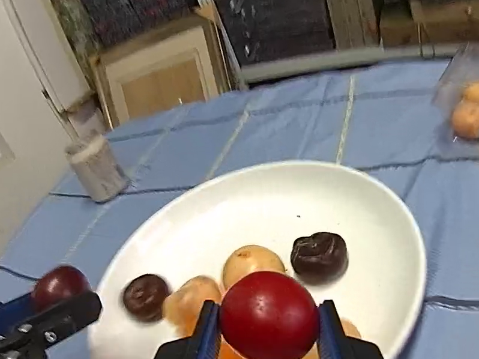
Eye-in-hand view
What's the minimum gripper opening that fits around the small red tomato at 267,314, in millimetres? Leave out the unit.
31
What distance separates the small red tomato at 267,314 from the camera, in millimetres? Leave out the unit.
107
The white oval plate at 267,206 from the bright red fruit at 63,281, distance, in millimetres? Leave out the unit.
207
